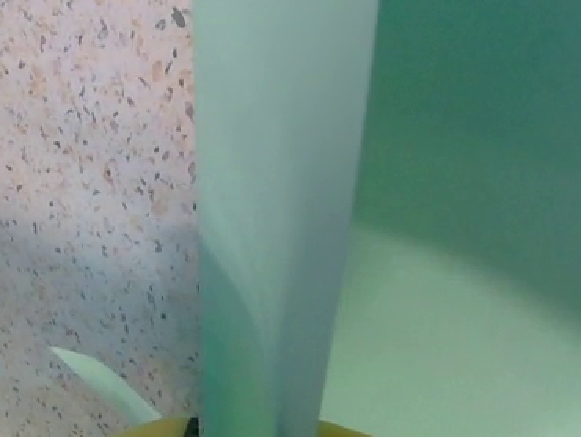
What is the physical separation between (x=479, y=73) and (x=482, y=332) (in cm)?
4.7

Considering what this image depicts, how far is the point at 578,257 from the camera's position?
0.107 meters

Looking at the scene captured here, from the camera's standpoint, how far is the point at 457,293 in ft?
0.385

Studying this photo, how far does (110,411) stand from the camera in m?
0.204

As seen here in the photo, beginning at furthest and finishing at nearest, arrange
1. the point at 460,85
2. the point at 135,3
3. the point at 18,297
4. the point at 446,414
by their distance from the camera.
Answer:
1. the point at 18,297
2. the point at 135,3
3. the point at 446,414
4. the point at 460,85

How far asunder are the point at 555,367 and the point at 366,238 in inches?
1.59

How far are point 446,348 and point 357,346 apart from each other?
0.73 inches

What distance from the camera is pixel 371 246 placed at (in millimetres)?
122

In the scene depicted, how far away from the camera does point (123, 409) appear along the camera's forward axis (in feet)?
0.653

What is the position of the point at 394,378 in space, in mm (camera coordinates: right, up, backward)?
(21, -33, -129)

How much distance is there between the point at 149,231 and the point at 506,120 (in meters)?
0.099

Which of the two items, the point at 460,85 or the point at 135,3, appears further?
the point at 135,3

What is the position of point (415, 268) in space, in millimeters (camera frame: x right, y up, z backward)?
(23, -9, -120)

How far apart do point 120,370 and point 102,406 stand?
2.2cm

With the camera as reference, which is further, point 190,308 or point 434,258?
point 190,308

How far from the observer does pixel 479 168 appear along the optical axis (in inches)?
4.29

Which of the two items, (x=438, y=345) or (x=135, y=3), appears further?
(x=135, y=3)

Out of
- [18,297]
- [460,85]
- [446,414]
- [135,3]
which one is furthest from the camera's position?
[18,297]

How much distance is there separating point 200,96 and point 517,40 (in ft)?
0.224

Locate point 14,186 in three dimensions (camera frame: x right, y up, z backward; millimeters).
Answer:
(-93, 11, -200)

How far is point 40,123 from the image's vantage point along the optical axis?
18.2 centimetres

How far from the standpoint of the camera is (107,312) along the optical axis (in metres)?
0.189

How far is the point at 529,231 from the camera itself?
10.9cm
